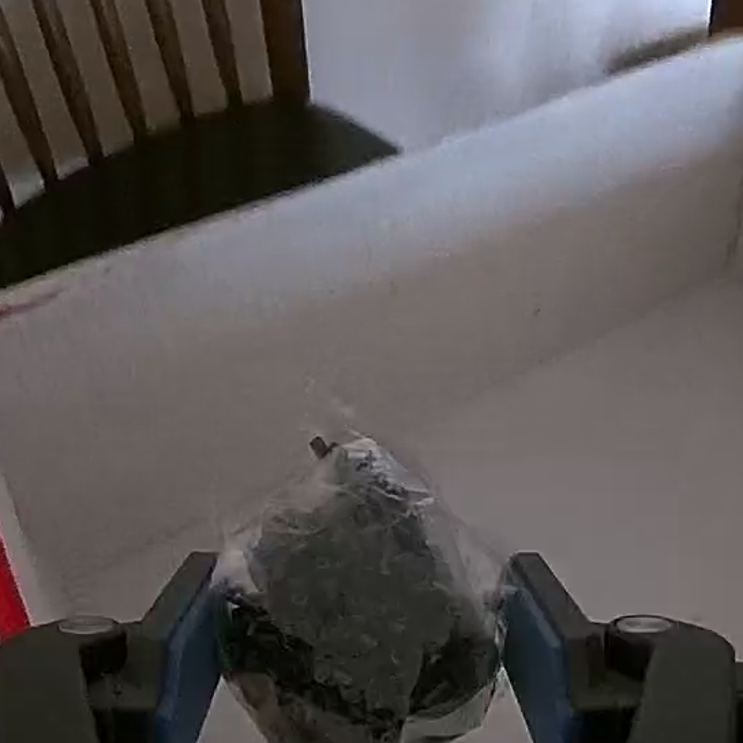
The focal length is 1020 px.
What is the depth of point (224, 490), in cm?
32.0
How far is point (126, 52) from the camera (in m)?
0.97
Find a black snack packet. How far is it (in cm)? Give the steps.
Pixel: (361, 608)
Edge pixels: (267, 741), (464, 529)
Size in pixels = √((464 - 267)² + (741 - 529)²) = 289 px
Real size ≈ 4.0 cm
Depth = focal length · real size / size in pixels = 1020 · 4.0 / 289 = 14.1 cm
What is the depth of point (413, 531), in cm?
13.9
